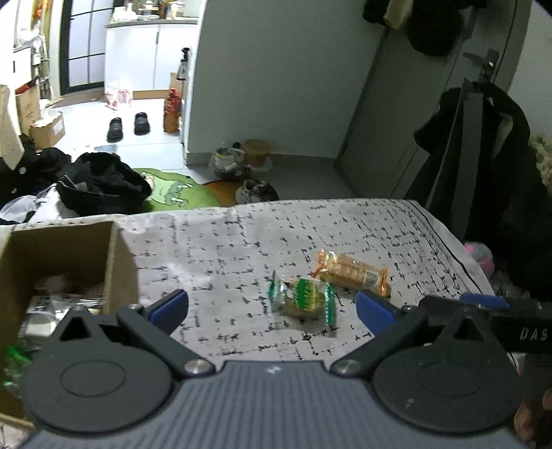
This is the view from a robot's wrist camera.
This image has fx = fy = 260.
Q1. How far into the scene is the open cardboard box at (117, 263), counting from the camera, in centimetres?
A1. 20.4

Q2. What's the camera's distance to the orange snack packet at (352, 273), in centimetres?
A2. 33.1

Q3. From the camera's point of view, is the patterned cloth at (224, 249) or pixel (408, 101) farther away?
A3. pixel (408, 101)

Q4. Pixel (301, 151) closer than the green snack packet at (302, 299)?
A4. nope

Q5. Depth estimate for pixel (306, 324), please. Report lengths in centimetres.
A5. 29.4

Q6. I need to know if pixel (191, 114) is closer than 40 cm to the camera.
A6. nope

